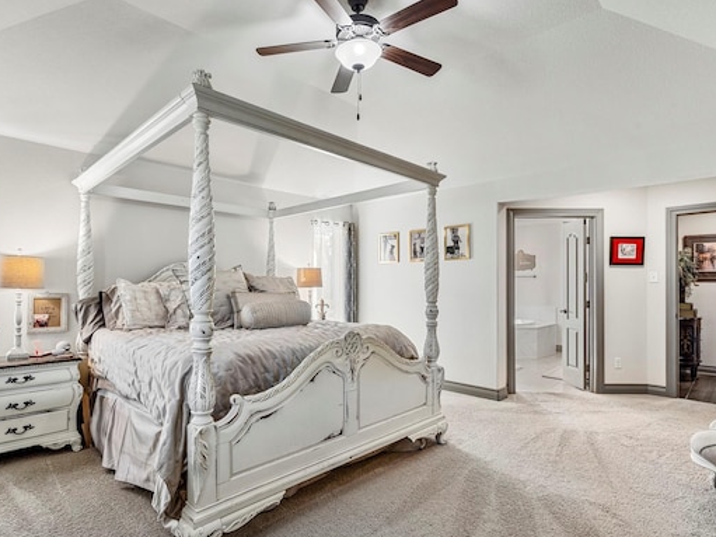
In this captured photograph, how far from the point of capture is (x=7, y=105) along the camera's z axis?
292 centimetres

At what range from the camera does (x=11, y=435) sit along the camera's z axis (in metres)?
2.62

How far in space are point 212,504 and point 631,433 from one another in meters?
3.29

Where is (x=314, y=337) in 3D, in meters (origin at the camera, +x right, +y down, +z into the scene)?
(-0.29, 0.46, 2.71)

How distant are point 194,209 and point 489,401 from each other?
3592 mm

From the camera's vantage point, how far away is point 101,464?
2.63 meters

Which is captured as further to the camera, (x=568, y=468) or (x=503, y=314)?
(x=503, y=314)

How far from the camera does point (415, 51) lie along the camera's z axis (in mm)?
3211

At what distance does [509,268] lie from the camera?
14.8 feet

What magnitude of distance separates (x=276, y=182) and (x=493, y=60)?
2.75 meters

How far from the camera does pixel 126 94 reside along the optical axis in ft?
10.6

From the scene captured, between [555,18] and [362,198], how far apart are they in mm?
1879

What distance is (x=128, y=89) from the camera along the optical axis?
3.17m

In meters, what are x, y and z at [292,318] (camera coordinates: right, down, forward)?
(-0.56, 0.43, 3.42)

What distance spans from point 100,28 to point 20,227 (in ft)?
5.63

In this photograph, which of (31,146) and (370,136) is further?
(370,136)

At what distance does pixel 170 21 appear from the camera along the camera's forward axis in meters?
2.69

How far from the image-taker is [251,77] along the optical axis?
350 cm

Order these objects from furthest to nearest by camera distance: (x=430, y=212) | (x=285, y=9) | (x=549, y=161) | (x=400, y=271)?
(x=400, y=271)
(x=549, y=161)
(x=430, y=212)
(x=285, y=9)

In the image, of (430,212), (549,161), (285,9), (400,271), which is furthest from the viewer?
(400,271)

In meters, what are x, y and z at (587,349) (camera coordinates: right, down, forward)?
(2.59, 0.92, 4.76)

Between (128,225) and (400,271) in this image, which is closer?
(128,225)

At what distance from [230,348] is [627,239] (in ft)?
14.7
